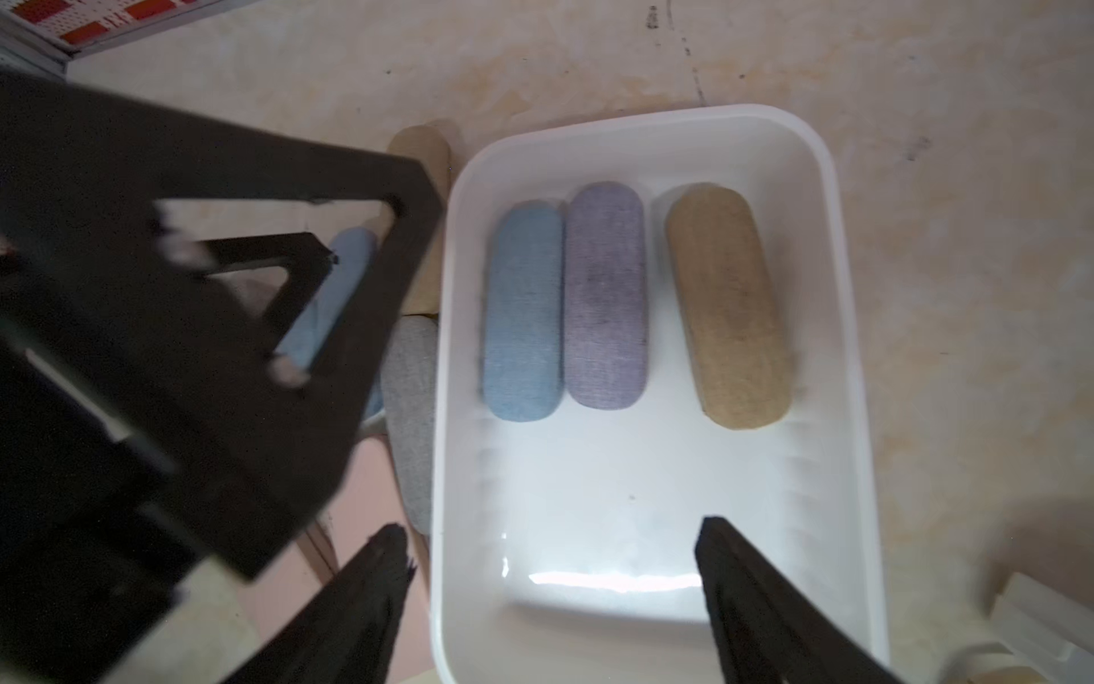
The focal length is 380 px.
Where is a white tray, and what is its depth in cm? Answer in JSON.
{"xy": [575, 500], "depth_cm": 29.8}
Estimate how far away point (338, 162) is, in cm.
7.9
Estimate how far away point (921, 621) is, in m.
0.25
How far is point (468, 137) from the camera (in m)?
0.38
